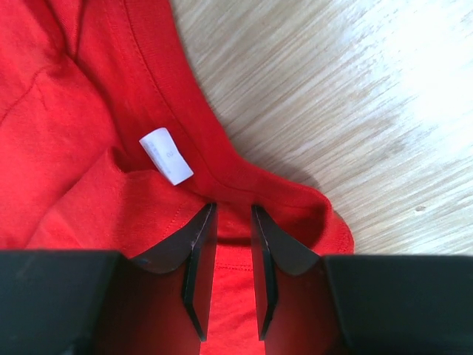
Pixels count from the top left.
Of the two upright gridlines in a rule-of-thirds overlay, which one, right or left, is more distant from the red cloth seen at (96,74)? Right.
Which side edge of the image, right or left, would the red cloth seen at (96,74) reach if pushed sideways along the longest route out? Right.
